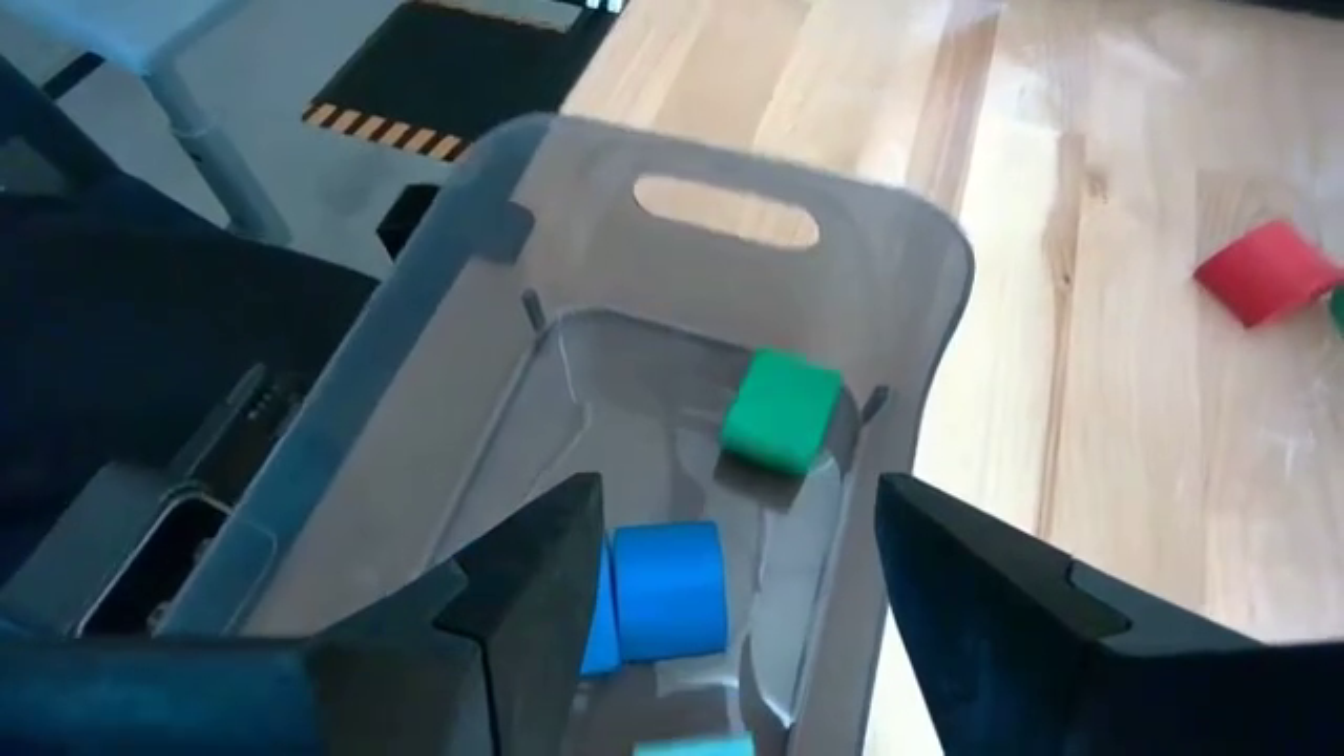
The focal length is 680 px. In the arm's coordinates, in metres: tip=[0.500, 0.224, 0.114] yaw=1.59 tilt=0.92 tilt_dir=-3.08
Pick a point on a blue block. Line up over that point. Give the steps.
Blue block: at (668, 589)
Where the gripper would land: (734, 620)
Offset right in the image ~ -0.017 m
Offset up in the image ~ 0.007 m
Image right, in the arm's axes = (cos(yaw), sin(yaw)) = (cos(1.59), sin(1.59)) = (-0.019, 1.000)
Image up, in the arm's axes = (-sin(yaw), cos(yaw)) = (-1.000, -0.019)
Move = offset right * image right + offset up * image up = -0.017 * (-0.019, 1.000) + 0.007 * (-1.000, -0.019) = (-0.007, -0.017) m
Goal = tip + move = (0.500, 0.224) + (-0.007, -0.017) = (0.493, 0.207) m
Length of the move = sqrt((-0.007)**2 + (-0.017)**2) = 0.018 m
Lined up before the move (within 0.02 m)? 0.018 < 0.02, so yes
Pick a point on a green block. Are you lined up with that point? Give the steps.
Green block: at (782, 410)
Where the gripper would land: (734, 620)
Offset right in the image ~ 0.017 m
Offset up in the image ~ 0.062 m
Image right, in the arm's axes = (cos(yaw), sin(yaw)) = (cos(1.59), sin(1.59)) = (-0.019, 1.000)
Image up, in the arm's axes = (-sin(yaw), cos(yaw)) = (-1.000, -0.019)
Move = offset right * image right + offset up * image up = 0.017 * (-0.019, 1.000) + 0.062 * (-1.000, -0.019) = (-0.062, 0.016) m
Goal = tip + move = (0.500, 0.224) + (-0.062, 0.016) = (0.438, 0.240) m
Length of the move = sqrt((-0.062)**2 + 0.016**2) = 0.064 m
Lined up (within 0.02 m)? 0.064 >= 0.02, so no
